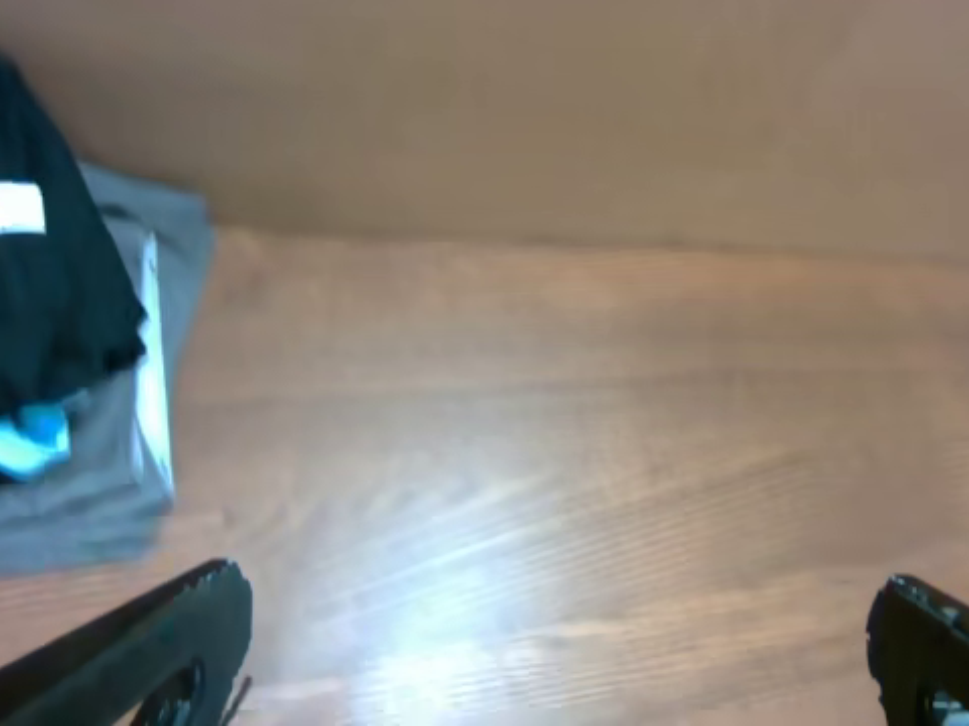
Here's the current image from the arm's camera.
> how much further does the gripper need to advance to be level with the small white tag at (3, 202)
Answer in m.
0.289 meters.
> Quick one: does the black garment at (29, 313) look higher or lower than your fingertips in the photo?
Higher.
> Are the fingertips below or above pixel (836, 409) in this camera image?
Below.
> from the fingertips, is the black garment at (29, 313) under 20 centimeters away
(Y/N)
N.
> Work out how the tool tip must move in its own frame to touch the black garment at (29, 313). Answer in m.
Left by 0.277 meters, down by 0.052 meters, forward by 0.243 meters.
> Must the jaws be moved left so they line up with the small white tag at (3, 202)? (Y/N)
Y.
